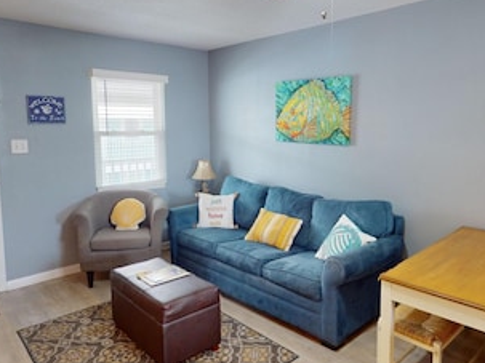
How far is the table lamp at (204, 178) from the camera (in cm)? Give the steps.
Edges: (203, 159), (203, 193)
Real span: about 39.9 cm
Apparent span = 193 - 159 = 34 px
Focal length: about 380 px
Distance from the camera = focal length * real span / apparent span = 380 * 39.9 / 34 = 445.9 cm
